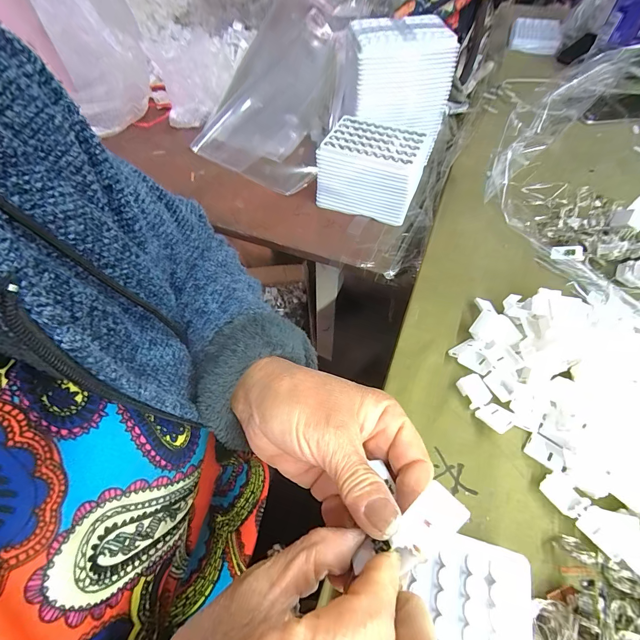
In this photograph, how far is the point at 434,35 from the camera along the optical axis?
16.75 inches

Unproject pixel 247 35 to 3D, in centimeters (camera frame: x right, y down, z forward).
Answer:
(-16.0, -63.0, 76.0)

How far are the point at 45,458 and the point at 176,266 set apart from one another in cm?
15.9

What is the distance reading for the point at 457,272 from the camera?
0.373m

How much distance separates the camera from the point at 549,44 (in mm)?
682

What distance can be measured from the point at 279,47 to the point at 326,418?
821 millimetres

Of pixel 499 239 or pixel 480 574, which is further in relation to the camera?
pixel 499 239

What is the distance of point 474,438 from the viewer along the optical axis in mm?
277

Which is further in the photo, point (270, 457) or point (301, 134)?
point (301, 134)

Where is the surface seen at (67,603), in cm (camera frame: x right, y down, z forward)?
(-12.4, 14.0, 17.0)

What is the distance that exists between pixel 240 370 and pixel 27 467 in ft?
0.347

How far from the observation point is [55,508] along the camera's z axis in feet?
0.547

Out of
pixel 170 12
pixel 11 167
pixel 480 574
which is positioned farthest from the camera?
pixel 170 12

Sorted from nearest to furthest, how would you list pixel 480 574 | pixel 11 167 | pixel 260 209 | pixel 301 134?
pixel 11 167, pixel 480 574, pixel 260 209, pixel 301 134

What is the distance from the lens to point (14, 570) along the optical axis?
0.503 ft

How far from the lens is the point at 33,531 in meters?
0.159

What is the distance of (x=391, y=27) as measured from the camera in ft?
1.424

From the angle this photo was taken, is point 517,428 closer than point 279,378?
No

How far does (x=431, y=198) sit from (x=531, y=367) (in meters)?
0.292

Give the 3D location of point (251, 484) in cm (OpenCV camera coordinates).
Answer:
(-7.3, 17.4, 36.5)

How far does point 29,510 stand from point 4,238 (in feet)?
0.403

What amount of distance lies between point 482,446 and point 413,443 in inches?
4.75

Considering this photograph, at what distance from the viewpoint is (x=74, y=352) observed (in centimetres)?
15.1
